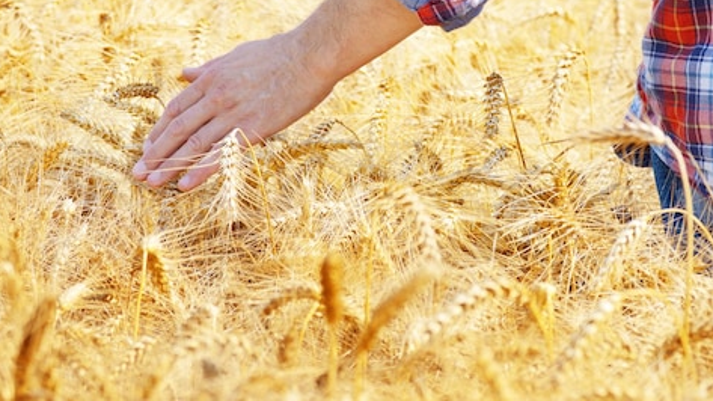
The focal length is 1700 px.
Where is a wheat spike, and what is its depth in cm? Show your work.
Pixel: (466, 308)
Endpoints: (407, 342), (516, 282)
Size in the image = sqrt((516 - 407)^2 + (342 - 282)^2) = 124 px
Actual size ≈ 9.8 cm
Distance = focal length * actual size / size in the image = 1700 * 9.8 / 124 = 134.4 cm
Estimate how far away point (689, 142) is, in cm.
154.2
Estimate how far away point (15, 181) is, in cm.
166.7
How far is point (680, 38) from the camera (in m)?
1.542
